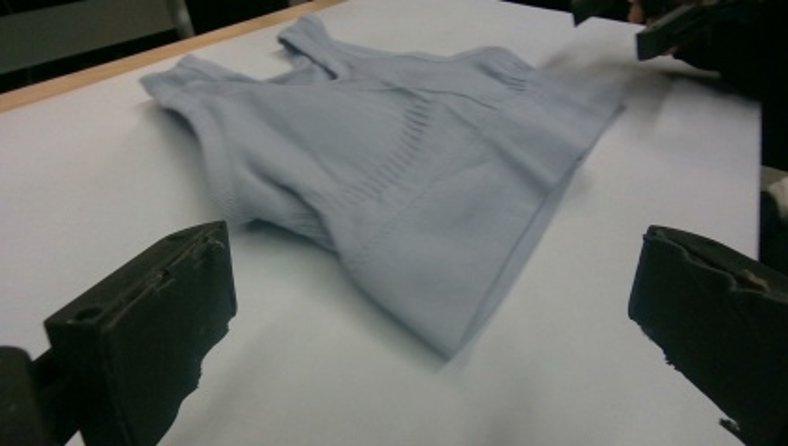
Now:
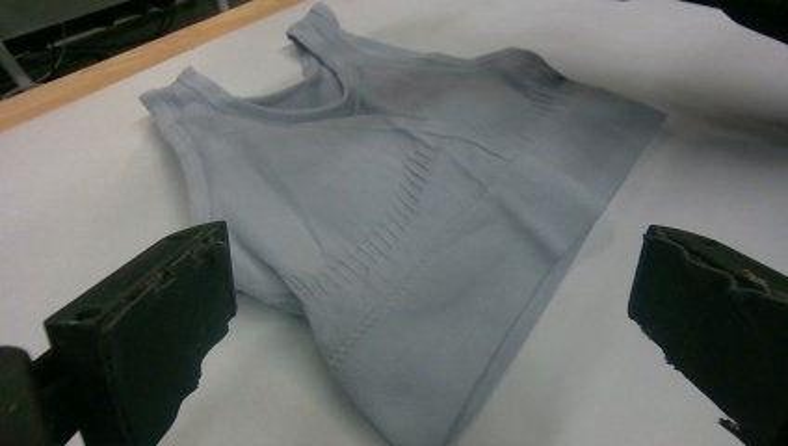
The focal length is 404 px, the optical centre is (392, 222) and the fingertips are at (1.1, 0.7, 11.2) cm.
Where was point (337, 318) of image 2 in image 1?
[356, 228]
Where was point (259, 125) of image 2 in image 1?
[266, 86]
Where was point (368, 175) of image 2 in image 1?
[372, 121]
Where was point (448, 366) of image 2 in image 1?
[463, 273]
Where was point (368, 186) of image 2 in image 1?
[373, 130]
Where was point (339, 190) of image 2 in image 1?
[346, 132]
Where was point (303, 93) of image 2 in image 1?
[299, 79]
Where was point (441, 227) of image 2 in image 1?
[443, 161]
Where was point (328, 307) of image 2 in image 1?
[347, 219]
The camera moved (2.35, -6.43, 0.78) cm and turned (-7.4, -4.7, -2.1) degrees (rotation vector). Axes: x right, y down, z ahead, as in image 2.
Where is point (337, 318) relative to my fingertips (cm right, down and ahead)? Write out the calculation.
Same point in image 1: (356, 228)
Lens distortion: small
With the camera's turn undone = (356, 228) rotated by (7.4, 4.7, 2.1) degrees = (390, 175)
Parallax in y = 175 - 318 = -143 px
Pixels from centre = 175 - 222 = -47 px
Depth = (focal length · move down - pixels from centre · move ahead) / parallax = (404 · (-6.43) - (-47) · 0.78) / (-143) = (-2597.72 - (-36.66)) / (-143) = -2561.06 / (-143) = 17.9 cm
Right of the camera = (x - centre x) · depth / focal length = (337 - 392) · 17.9 / 404 = -2.4 cm
Down from the camera = (y - centre y) · depth / focal length = (318 - 222) · 17.9 / 404 = 4.3 cm
Offset = (right, down, depth) - fingertips = (-2.4, 4.3, 17.9) - (1.1, 0.7, 11.2) = (-3.5, 3.6, 6.7) cm
If I closed now, would that point be between the fingertips? no
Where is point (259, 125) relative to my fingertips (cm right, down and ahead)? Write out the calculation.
Same point in image 1: (266, 86)
Lens distortion: small
With the camera's turn undone = (266, 86) rotated by (7.4, 4.7, 2.1) degrees = (302, 25)
Parallax in y = 25 - 125 = -100 px
Pixels from centre = 25 - 222 = -197 px
Depth = (focal length · move down - pixels from centre · move ahead) / parallax = (404 · (-6.43) - (-197) · 0.78) / (-100) = (-2597.72 - (-153.66)) / (-100) = -2444.06 / (-100) = 24.4 cm
Right of the camera = (x - centre x) · depth / focal length = (259 - 392) · 24.4 / 404 = -8.0 cm
Down from the camera = (y - centre y) · depth / focal length = (125 - 222) · 24.4 / 404 = -5.9 cm
Offset = (right, down, depth) - fingertips = (-8.0, -5.9, 24.4) - (1.1, 0.7, 11.2) = (-9.1, -6.6, 13.2) cm
If I closed now, would that point be between the fingertips? no
